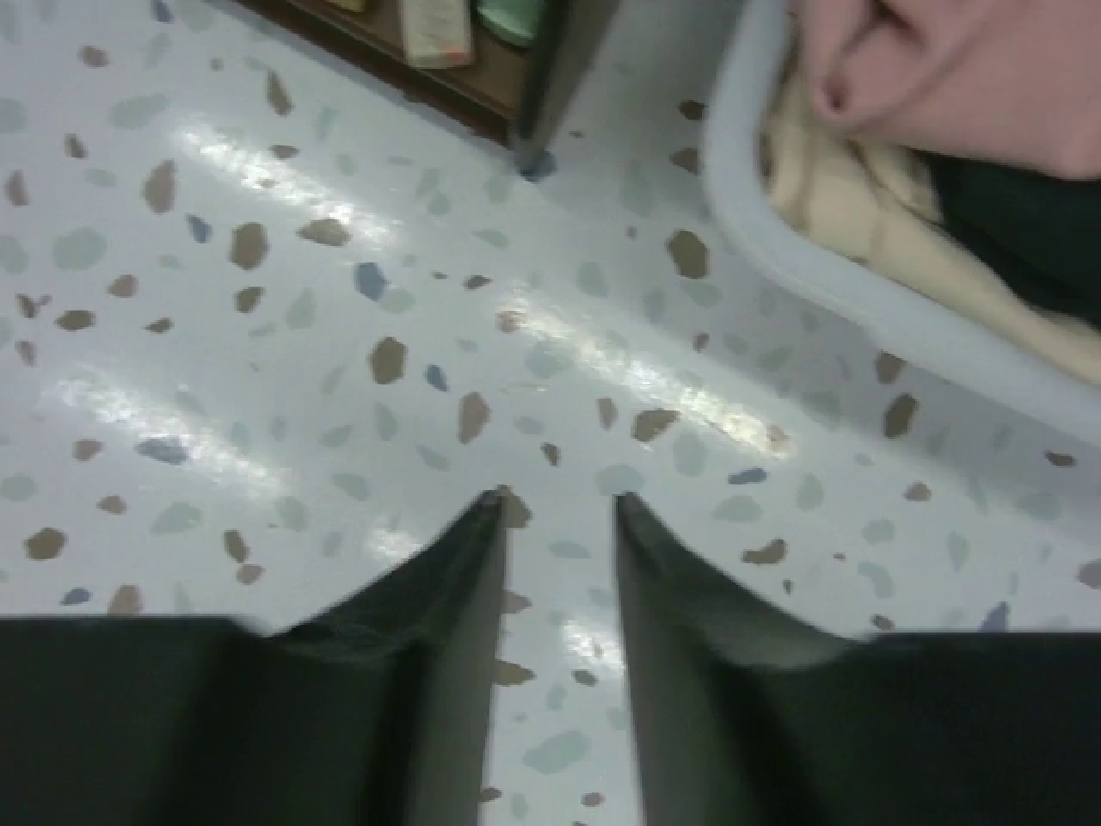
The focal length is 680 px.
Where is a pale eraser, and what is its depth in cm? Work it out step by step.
Position in the image: (437, 38)
Edges: (403, 35), (470, 30)
Size in pixels = √((470 − 403)² + (35 − 30)²) = 67 px
Actual size ≈ 2.1 cm
Distance = focal length × actual size / size in pixels = 680 × 2.1 / 67 = 21.3 cm
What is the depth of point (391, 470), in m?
0.276
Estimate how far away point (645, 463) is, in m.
0.282
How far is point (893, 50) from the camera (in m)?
0.151
